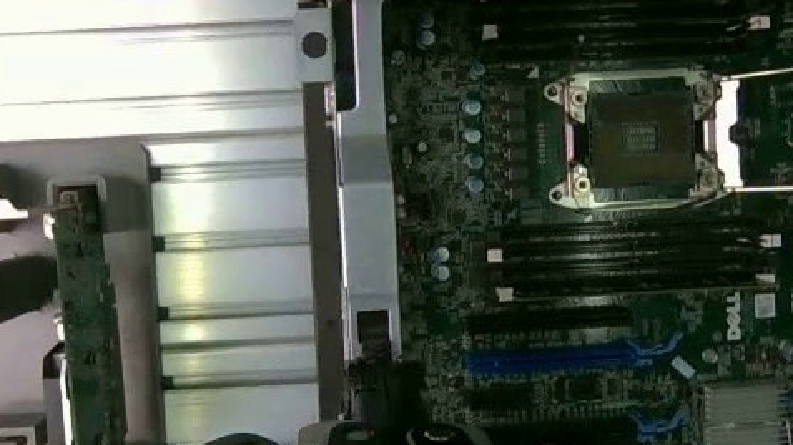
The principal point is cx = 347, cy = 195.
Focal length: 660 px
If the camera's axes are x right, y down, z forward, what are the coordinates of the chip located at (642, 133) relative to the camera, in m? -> (0.160, -0.034, 0.354)
